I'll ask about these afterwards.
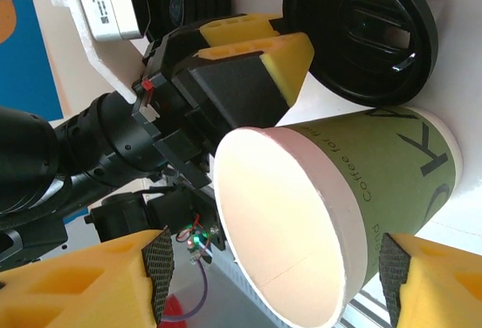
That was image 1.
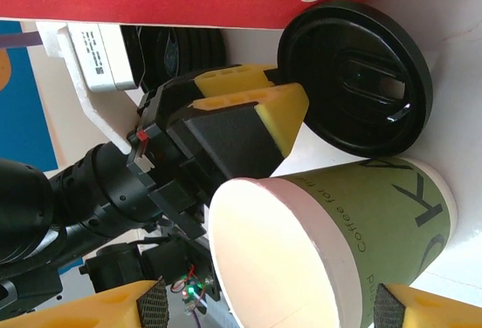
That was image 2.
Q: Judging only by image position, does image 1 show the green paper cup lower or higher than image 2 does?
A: higher
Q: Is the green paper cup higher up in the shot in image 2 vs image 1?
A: no
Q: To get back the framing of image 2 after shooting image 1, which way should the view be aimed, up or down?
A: up
